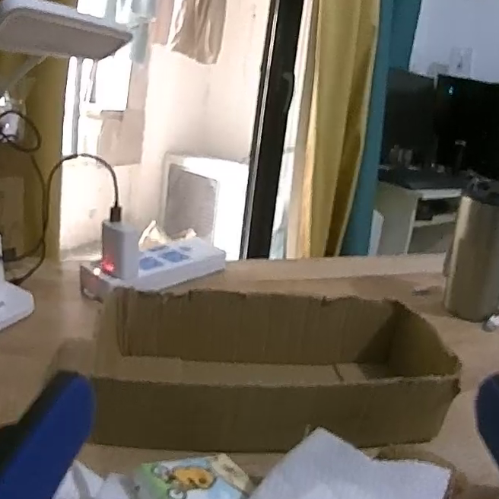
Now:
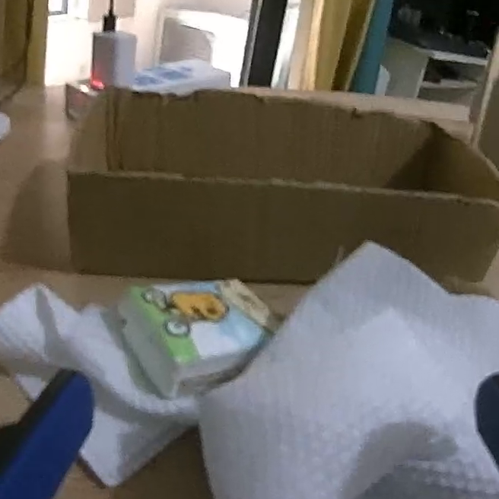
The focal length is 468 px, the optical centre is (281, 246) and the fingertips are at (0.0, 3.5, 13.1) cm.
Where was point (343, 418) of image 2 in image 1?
out of view
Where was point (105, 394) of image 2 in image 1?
out of view
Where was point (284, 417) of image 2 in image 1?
out of view
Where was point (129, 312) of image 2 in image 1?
[141, 481]
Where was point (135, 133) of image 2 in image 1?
[140, 330]
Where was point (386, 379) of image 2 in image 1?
out of view
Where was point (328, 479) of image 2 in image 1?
out of view
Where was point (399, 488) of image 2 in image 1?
out of view
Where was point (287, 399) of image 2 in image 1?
out of view
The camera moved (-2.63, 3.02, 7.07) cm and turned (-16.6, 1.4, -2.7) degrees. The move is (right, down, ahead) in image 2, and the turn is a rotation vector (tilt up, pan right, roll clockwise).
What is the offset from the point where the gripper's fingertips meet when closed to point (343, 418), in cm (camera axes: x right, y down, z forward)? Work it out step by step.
In image 1: out of view, so can't triangulate
Estimated depth: about 12.3 cm
Right of the camera: about 1.7 cm
Down from the camera: about 4.8 cm
Offset = (right, down, depth) - fingertips = (1.7, 4.8, 12.3) - (0.0, 3.5, 13.1) = (1.7, 1.3, -0.8) cm
Is that point where the fingertips would close? maybe
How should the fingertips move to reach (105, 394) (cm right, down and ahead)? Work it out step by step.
In image 1: out of view, so can't triangulate
Estimated depth: about 17.0 cm
Right of the camera: about -7.0 cm
Down from the camera: about 5.9 cm
Offset = (right, down, depth) - fingertips = (-7.0, 5.9, 17.0) - (0.0, 3.5, 13.1) = (-7.0, 2.4, 3.9) cm
Is that point where the fingertips would close? no
